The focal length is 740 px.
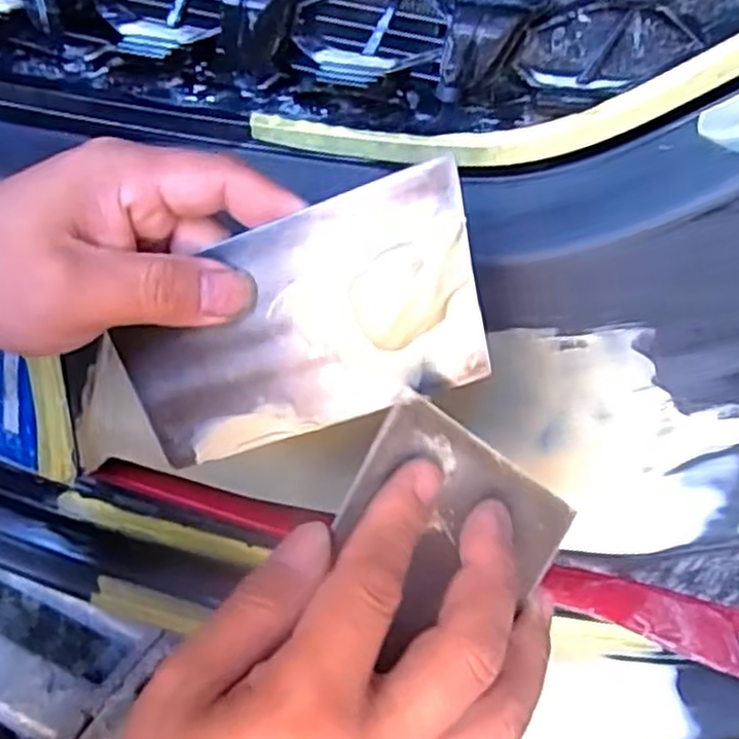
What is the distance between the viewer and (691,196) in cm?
28.3

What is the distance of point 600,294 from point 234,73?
0.194 meters

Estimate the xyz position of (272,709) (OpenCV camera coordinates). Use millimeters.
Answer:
(-25, 87, 191)

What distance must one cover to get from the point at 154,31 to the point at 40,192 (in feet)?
0.447

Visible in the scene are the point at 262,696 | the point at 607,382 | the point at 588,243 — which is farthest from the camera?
the point at 607,382

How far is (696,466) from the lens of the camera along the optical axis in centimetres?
33.8

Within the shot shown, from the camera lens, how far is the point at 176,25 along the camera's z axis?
334 millimetres

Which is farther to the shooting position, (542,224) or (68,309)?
(542,224)

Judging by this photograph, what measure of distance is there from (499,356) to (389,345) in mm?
96

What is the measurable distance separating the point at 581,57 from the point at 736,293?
0.382 ft

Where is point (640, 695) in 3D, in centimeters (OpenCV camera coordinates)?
(17.2, 20.7, 47.6)

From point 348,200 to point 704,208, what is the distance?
0.139 metres

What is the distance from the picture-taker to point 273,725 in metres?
0.189

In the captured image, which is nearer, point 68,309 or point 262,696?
point 262,696

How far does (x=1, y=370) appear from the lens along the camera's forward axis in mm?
377

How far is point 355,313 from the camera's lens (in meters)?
0.252

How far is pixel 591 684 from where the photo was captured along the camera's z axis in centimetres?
47.2

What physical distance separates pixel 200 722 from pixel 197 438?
110 millimetres

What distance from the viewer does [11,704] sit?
739mm

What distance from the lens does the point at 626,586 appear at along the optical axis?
0.412m

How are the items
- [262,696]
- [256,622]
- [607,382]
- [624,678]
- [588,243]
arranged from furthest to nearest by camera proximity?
[624,678] > [607,382] > [588,243] > [256,622] > [262,696]

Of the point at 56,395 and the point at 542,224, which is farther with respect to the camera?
the point at 56,395

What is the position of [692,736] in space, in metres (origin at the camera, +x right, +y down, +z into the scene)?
(0.202, 0.229, 0.469)
